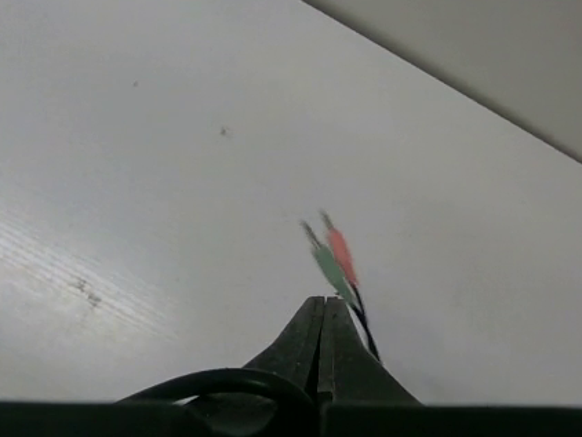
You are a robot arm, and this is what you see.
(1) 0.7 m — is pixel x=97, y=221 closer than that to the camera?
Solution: Yes
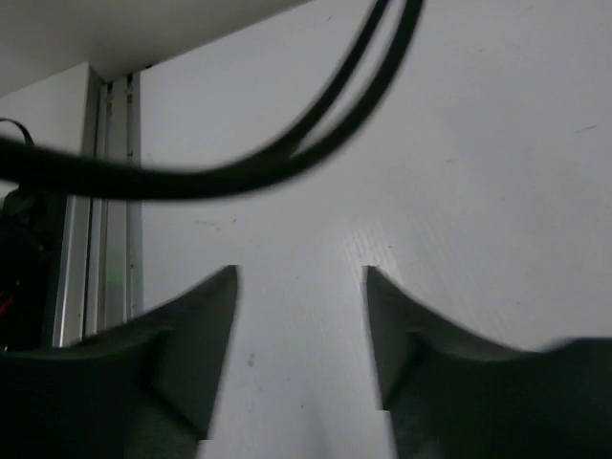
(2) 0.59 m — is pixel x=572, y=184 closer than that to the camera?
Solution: Yes
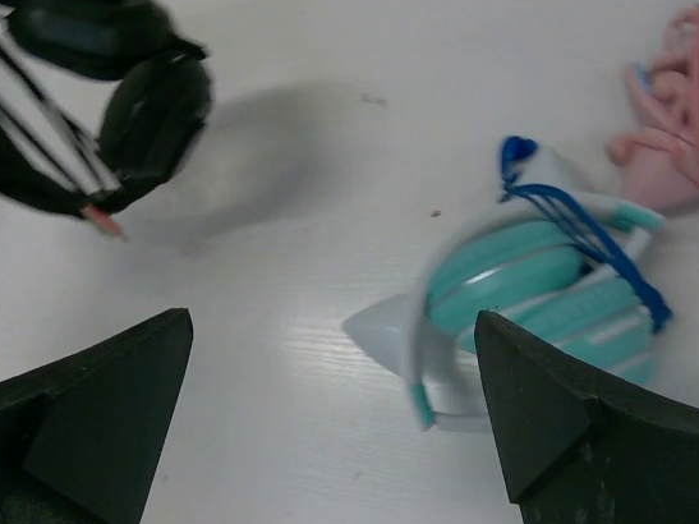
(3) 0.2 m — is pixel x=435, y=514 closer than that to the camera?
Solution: No
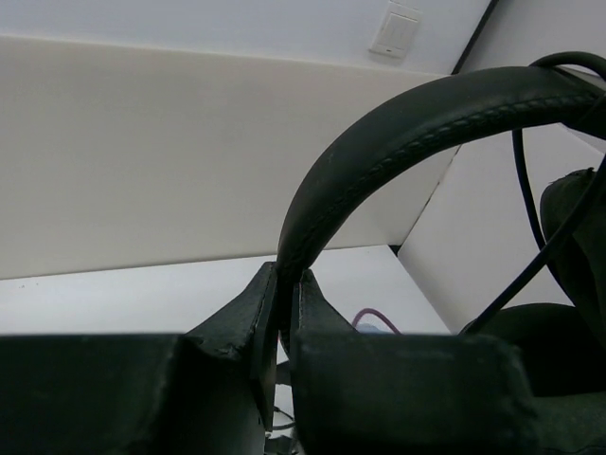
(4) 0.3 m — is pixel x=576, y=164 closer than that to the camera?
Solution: No
